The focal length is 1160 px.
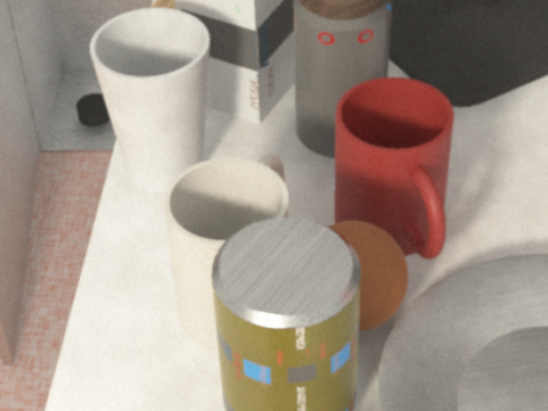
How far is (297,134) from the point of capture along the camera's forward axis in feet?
2.613

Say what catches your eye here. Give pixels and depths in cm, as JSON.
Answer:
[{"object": "can", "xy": [287, 330], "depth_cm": 55.1}, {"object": "jar", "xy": [337, 39], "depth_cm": 71.4}, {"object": "plate", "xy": [540, 397], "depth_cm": 64.2}]

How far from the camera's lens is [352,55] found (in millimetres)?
723

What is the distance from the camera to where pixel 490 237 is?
735 mm

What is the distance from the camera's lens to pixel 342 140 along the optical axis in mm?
683

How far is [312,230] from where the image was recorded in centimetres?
58.9

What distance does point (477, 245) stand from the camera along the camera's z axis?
2.395ft

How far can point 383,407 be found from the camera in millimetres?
622

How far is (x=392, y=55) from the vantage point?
85.8 cm
